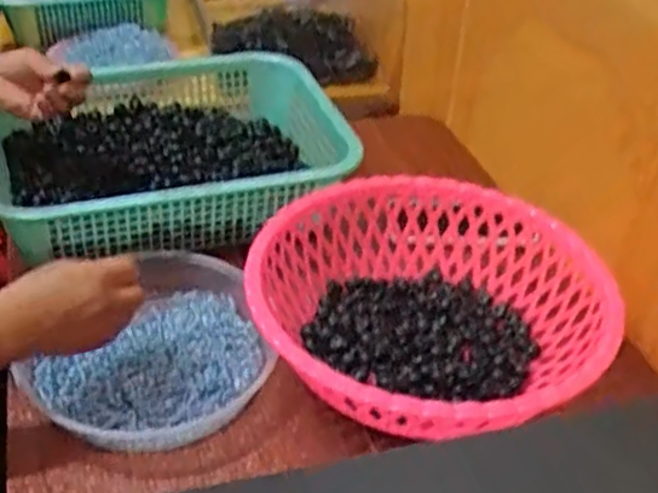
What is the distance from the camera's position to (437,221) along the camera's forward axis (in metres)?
0.842

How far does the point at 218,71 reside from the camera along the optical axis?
3.457 feet

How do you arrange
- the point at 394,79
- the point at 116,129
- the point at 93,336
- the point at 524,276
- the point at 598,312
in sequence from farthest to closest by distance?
1. the point at 394,79
2. the point at 116,129
3. the point at 524,276
4. the point at 598,312
5. the point at 93,336

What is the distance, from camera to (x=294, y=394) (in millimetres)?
696

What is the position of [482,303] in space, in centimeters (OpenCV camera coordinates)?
(14.8, 5.6, 80.9)

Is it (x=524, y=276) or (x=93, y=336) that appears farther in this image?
(x=524, y=276)

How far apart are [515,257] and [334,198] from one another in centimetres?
18.6

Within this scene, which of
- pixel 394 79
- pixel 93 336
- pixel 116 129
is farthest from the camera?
pixel 394 79

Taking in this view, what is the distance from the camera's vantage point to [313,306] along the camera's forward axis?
776 mm

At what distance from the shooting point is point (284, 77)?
41.48 inches

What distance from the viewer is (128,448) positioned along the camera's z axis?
2.173ft

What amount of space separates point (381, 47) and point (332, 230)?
62.3 cm

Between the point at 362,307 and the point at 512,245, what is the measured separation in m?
0.164

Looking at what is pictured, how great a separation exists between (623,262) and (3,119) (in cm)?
69.8

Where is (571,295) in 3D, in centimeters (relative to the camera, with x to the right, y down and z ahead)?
(21.8, 4.4, 75.8)

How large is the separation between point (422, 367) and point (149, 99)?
1.785 ft

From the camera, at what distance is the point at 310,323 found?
76.2 cm

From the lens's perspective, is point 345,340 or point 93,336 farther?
point 345,340

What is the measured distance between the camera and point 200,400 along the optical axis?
0.705m

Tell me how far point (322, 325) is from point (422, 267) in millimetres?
139

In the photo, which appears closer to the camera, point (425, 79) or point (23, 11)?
point (425, 79)

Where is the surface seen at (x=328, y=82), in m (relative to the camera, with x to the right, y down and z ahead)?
(-0.001, -0.260, 1.316)

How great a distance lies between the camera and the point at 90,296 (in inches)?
24.67
